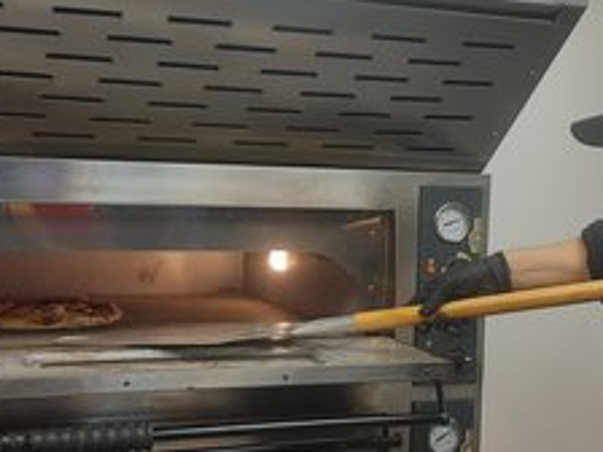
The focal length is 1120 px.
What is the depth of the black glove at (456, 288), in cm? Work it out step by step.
Opposite edges: (412, 304), (510, 272)
Real size ~ 14.8 cm
Apparent size = sqrt((510 - 412)**2 + (304 - 272)**2) = 103 px
Depth = focal length * real size / apparent size = 1120 * 14.8 / 103 = 160.9 cm
